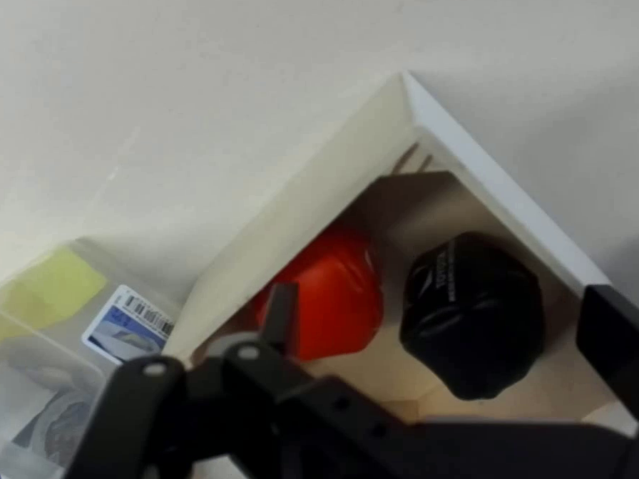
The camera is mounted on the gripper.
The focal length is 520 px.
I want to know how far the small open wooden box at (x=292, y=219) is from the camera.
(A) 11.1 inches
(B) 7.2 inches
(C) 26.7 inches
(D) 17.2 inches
(B) 7.2 inches
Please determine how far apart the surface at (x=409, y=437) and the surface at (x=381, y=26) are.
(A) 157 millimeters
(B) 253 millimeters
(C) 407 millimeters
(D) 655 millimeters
(A) 157 millimeters
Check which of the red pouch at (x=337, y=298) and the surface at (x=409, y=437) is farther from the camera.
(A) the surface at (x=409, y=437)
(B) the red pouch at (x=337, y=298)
(B) the red pouch at (x=337, y=298)
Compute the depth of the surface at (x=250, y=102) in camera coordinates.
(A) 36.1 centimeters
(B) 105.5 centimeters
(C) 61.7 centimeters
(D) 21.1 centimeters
(D) 21.1 centimeters
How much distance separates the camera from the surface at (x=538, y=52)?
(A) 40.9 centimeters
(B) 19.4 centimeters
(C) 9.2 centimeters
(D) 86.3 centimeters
(B) 19.4 centimeters
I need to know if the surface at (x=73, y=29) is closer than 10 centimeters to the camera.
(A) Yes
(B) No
(B) No
